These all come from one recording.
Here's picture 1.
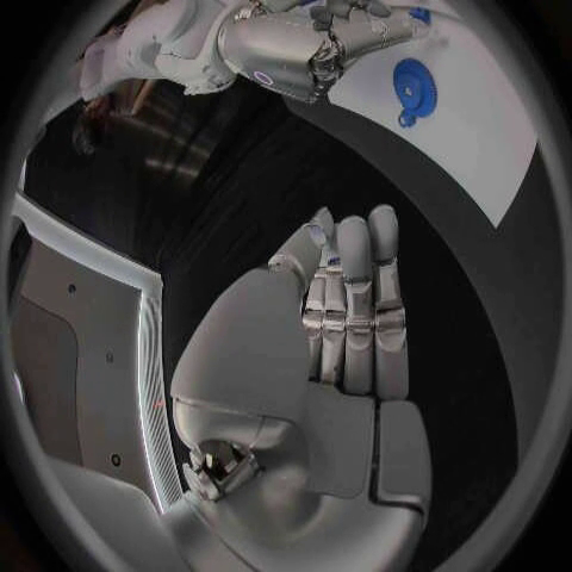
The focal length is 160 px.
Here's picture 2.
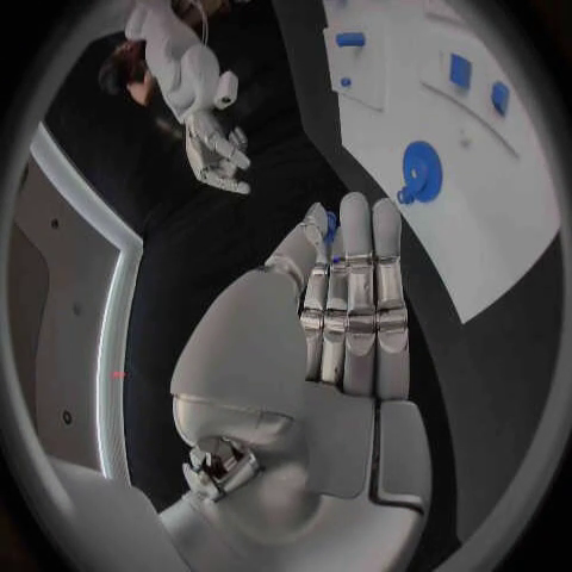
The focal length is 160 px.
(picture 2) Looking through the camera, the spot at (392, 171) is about 195 millimeters away.
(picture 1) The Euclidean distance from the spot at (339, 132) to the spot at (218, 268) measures 761 millimeters.
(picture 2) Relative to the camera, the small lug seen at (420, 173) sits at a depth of 130 millimeters.
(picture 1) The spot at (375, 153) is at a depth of 276 millimeters.
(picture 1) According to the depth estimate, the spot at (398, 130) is 174 millimeters from the camera.
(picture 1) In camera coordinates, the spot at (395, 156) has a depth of 231 millimeters.
